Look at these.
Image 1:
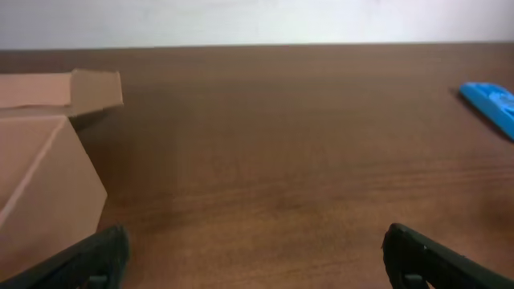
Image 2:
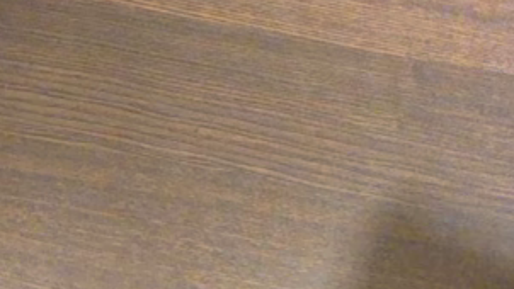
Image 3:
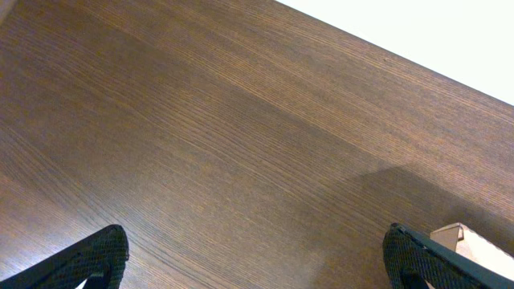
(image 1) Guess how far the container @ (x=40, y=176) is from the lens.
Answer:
The camera is 16.6 cm from the container @ (x=40, y=176).
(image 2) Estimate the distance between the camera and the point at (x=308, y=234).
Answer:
The camera is 40.0 cm from the point at (x=308, y=234).
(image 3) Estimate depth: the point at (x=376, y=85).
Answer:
The camera is 37.8 cm from the point at (x=376, y=85).
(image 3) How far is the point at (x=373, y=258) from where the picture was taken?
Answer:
It's roughly 34.8 cm from the lens.
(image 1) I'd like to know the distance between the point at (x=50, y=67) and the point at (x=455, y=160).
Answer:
roughly 66.3 cm
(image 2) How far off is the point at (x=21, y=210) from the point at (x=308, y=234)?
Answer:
About 20.7 cm, straight-line.
